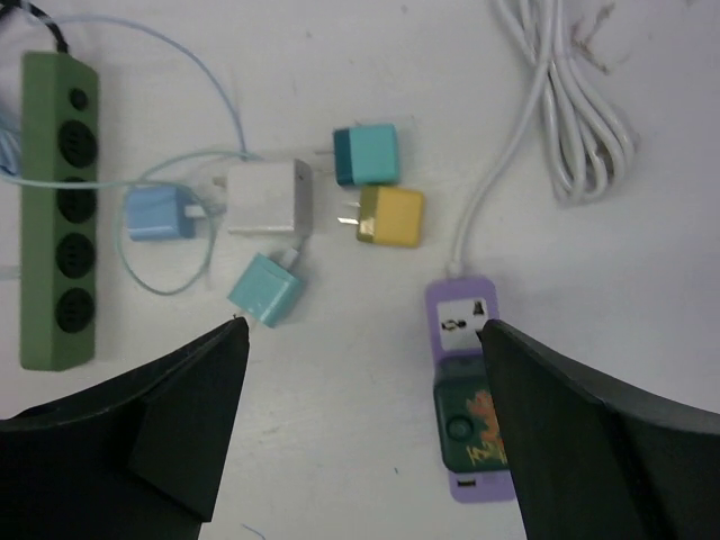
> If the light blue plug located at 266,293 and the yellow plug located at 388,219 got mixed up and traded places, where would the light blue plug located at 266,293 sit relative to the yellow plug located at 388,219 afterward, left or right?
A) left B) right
B
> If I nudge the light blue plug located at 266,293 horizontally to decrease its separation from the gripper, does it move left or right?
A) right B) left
A
